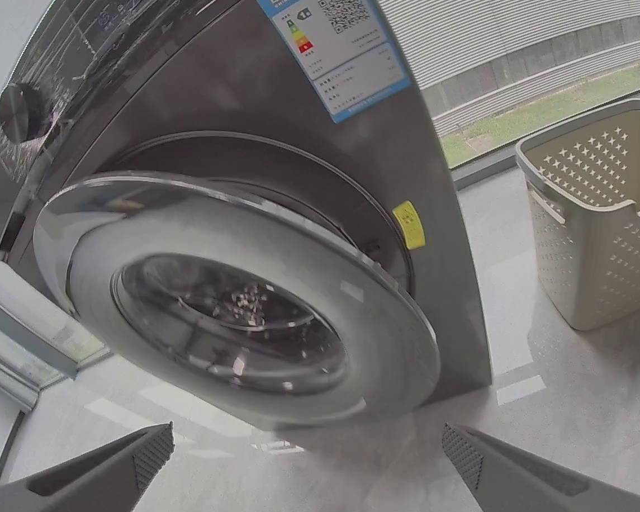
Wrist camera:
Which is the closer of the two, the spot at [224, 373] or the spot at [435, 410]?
The spot at [224, 373].
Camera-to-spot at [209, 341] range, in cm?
Approx. 46.2 cm.
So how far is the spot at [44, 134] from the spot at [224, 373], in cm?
Approx. 41.8 cm.
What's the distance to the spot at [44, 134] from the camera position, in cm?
Approx. 19.4 cm.
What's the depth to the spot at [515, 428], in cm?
Approx. 45.3 cm.
